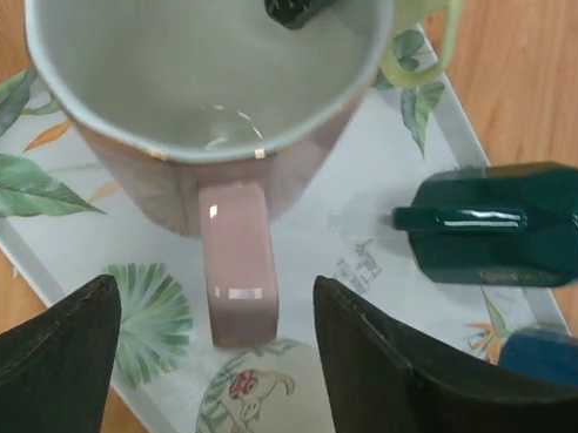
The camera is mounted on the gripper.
The leaf-print tray located at (55, 211): which way does the dark teal mug located at (529, 225) have to move to get there, right or left?
Answer: left
To place the leaf-print tray located at (55, 211) at the pink mug located at (207, 96), which direction across the image would it travel, left or right?
Answer: right
quick one: in the image, would the pink mug located at (207, 96) go down or up to get to the dark teal mug located at (529, 225)?
Answer: down
